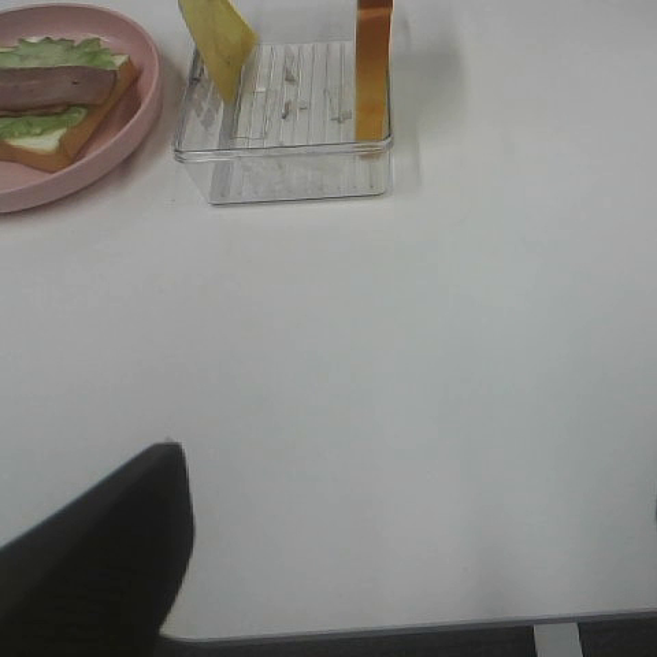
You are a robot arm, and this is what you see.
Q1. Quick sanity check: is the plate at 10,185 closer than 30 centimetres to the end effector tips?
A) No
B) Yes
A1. A)

